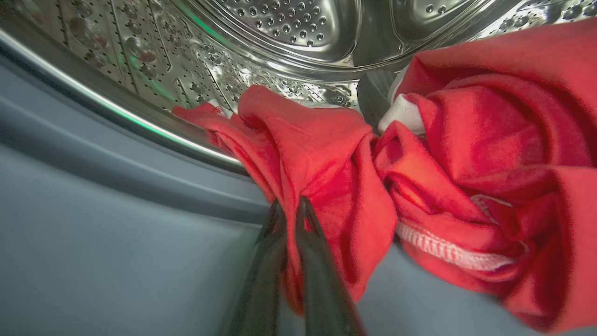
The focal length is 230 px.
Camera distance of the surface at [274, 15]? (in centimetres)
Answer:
29.7
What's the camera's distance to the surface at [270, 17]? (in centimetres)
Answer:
29.8
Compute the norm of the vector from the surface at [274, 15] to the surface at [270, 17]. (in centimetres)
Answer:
0.6
